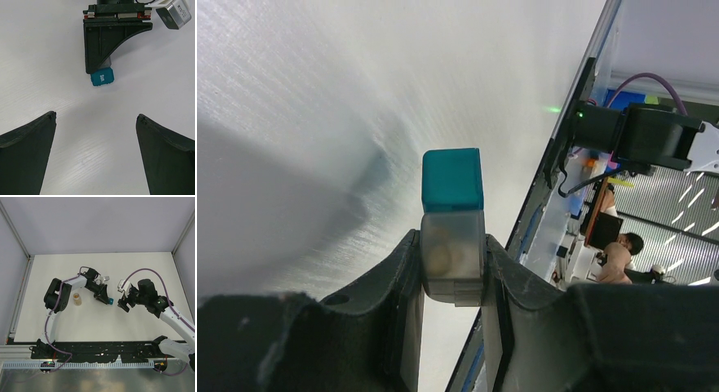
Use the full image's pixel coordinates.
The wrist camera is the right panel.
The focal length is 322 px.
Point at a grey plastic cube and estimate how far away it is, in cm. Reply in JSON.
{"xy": [452, 265], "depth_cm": 10.6}
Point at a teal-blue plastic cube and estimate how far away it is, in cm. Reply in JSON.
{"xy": [452, 180], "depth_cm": 12.1}
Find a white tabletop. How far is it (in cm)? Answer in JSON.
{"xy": [319, 74], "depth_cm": 9.9}
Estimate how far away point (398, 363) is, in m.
0.07
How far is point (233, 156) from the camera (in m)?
0.08
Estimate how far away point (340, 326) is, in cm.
4.3
